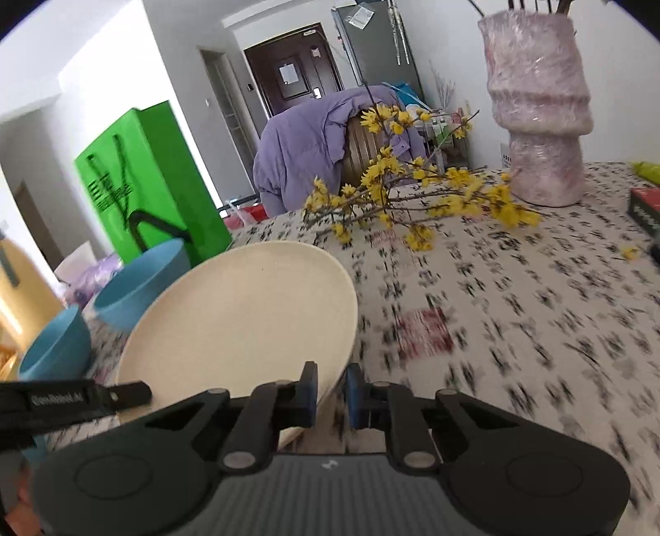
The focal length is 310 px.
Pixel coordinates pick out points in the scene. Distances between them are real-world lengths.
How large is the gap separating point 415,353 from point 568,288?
0.462ft

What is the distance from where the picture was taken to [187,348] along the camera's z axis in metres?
0.213

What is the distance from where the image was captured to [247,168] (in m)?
3.208

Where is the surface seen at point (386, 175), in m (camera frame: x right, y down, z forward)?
(0.058, -0.130, 0.307)

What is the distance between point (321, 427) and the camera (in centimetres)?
18.0

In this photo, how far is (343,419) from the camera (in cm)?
18.1

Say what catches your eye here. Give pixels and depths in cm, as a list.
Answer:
- plate [243,313]: 22.8 cm
- pink vase [540,107]: 22.3 cm

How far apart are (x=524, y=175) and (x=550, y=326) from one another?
226 millimetres

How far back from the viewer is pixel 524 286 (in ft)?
0.705

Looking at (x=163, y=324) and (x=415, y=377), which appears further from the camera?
(x=163, y=324)

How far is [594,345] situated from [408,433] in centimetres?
18.0

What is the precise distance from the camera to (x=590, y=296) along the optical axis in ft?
0.587

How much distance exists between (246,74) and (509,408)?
15.593 feet

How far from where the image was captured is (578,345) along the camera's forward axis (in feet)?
0.510

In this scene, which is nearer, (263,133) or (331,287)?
(331,287)

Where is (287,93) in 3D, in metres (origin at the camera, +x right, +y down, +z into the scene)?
(-0.645, -2.957, 3.702)

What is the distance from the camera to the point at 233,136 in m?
2.956
